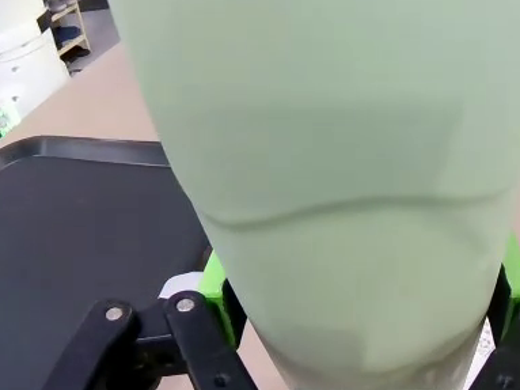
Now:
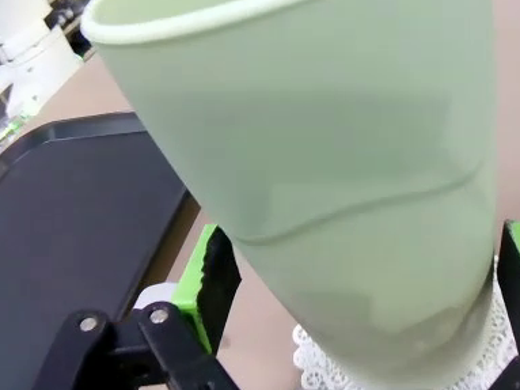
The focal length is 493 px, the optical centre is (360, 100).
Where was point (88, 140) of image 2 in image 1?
[85, 163]
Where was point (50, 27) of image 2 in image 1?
[42, 30]
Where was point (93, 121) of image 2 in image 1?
[91, 143]
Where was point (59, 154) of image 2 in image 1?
[51, 171]
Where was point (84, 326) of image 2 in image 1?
on the gripper
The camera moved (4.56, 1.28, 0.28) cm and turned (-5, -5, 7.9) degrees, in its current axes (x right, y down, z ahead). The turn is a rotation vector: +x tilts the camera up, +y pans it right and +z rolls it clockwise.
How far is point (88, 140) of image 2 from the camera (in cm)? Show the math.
Same point in image 1: (85, 163)
Lens distortion: too large to triangulate
Depth ≈ 36.9 cm
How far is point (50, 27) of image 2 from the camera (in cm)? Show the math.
Same point in image 1: (42, 30)
Lens distortion: too large to triangulate
Depth ≈ 65.0 cm
